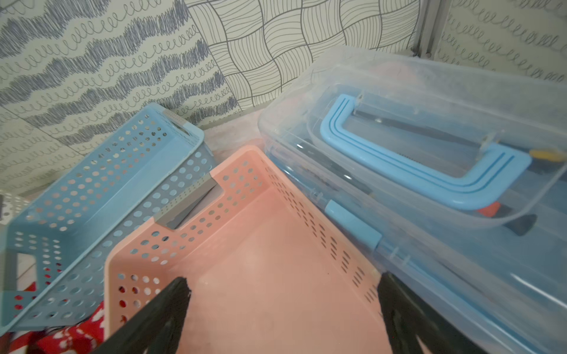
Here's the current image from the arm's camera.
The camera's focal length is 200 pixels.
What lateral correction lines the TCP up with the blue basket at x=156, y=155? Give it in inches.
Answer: Something like 10.7 inches to the left.
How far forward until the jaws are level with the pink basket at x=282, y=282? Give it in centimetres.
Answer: Around 9.1 centimetres to go.
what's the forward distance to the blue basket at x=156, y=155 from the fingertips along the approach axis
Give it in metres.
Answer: Estimated 0.337 metres.
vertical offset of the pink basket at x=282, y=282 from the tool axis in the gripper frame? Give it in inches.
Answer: Shift 4.7 inches down.
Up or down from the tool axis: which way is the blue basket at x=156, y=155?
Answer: It's down in the gripper's frame.
